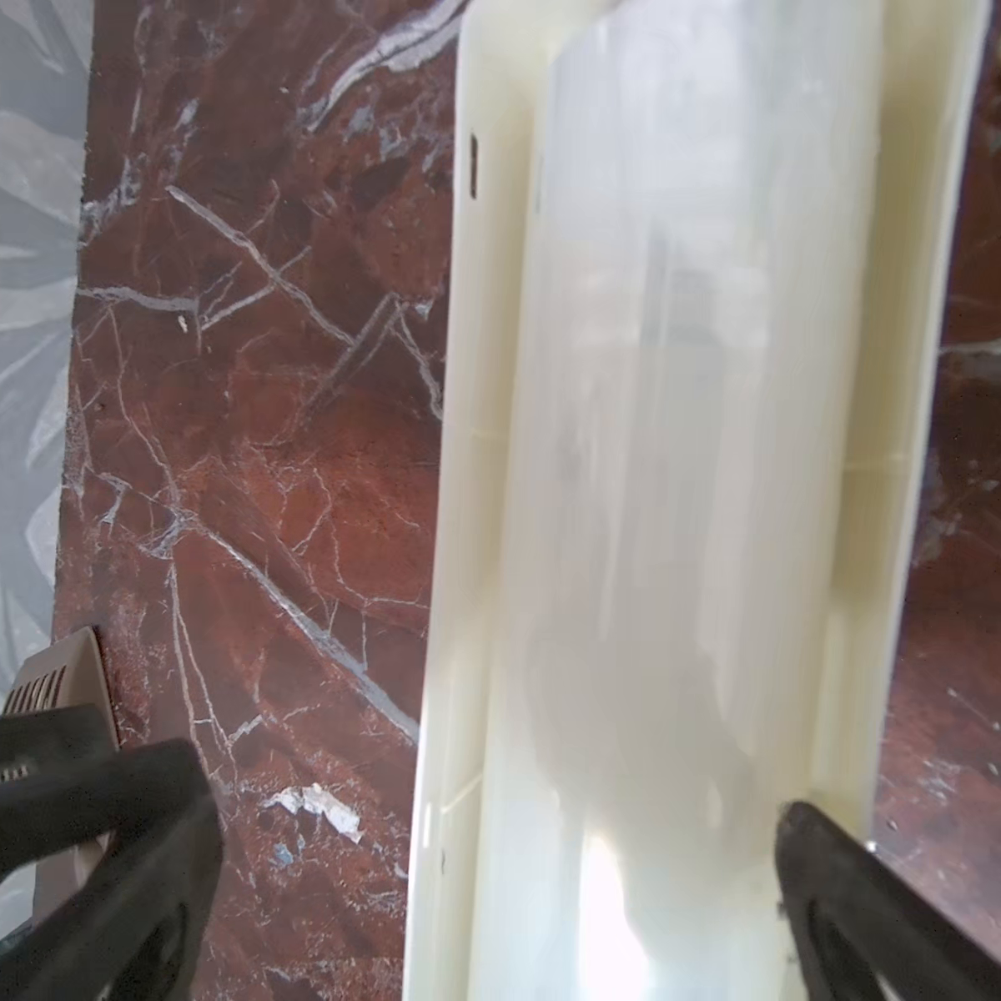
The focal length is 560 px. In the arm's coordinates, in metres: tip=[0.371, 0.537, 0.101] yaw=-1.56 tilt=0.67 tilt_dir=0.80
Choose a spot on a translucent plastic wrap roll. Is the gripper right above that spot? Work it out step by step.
Translucent plastic wrap roll: pixel (706, 143)
Going straight down, the gripper lands at: (634, 682)
Gap right in the picture ≈ 0.029 m
Gap up in the picture ≈ 0.110 m
Picture right, in the arm's axes = (cos(yaw), sin(yaw)) = (cos(-1.56), sin(-1.56)) = (0.011, -1.000)
Picture up, in the arm's axes = (-sin(yaw), cos(yaw)) = (1.000, 0.011)
Move = gap right × picture right + gap up × picture up = 0.029 × (0.011, -1.000) + 0.110 × (1.000, 0.011) = (0.110, -0.028) m
Target = tip + move = (0.371, 0.537) + (0.110, -0.028) = (0.481, 0.509) m
Distance to move = √(0.110² + (-0.028)²) = 0.114 m
Lined up (within 0.02 m)? 0.114 ≥ 0.02, so no
